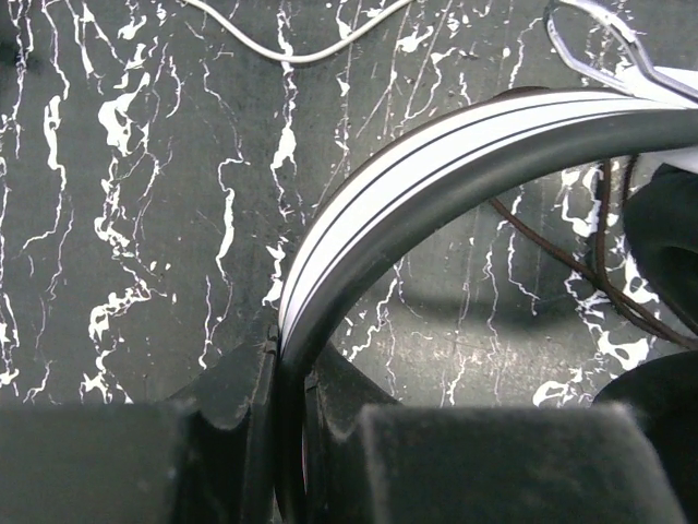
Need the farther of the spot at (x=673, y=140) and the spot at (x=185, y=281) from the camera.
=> the spot at (x=185, y=281)
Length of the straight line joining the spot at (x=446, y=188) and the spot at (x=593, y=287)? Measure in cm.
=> 24.9 cm
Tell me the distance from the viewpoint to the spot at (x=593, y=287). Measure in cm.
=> 30.1 cm
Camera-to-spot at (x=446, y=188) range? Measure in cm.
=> 9.0 cm
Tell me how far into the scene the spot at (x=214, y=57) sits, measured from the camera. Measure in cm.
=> 30.6 cm
